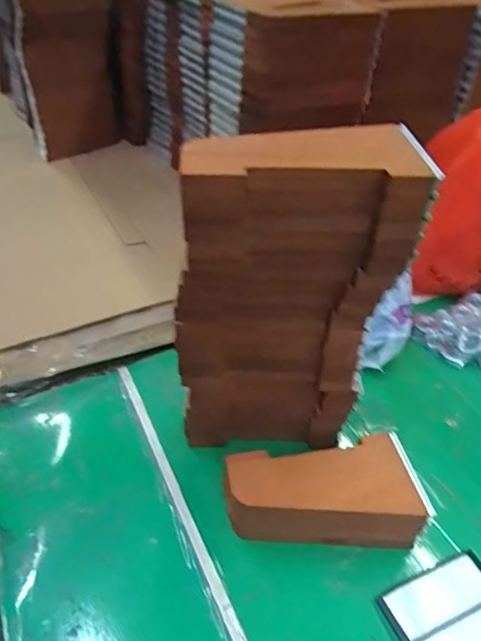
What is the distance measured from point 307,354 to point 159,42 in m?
0.730

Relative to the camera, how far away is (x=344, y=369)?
0.417 m

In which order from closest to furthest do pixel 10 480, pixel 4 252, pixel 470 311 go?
pixel 10 480 → pixel 470 311 → pixel 4 252

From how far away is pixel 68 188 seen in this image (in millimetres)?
1181

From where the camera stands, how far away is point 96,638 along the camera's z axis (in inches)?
14.82

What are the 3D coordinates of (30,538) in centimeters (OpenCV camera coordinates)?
(-17.9, 18.5, 42.6)

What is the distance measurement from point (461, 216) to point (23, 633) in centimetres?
59.7

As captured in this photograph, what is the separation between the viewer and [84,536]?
1.396 ft

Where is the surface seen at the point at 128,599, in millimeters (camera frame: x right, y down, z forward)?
(-89, 221, 395)

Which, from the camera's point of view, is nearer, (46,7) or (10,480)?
(10,480)

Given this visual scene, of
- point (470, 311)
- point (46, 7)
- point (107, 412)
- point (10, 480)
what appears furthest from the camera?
point (46, 7)

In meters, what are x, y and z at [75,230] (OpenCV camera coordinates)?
(-0.432, -0.236, 1.310)

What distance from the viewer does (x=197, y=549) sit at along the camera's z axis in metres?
0.421

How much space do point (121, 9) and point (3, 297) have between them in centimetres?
81.4

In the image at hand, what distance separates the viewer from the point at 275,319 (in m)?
0.395

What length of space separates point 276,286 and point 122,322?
0.324m

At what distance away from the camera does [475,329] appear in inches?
24.18

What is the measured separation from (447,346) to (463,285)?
0.103 m

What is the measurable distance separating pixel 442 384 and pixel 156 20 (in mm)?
754

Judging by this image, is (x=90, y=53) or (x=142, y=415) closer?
(x=142, y=415)

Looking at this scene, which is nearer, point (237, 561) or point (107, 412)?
point (237, 561)

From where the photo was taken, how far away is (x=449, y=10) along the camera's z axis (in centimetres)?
66.0

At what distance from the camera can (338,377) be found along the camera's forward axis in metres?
0.429
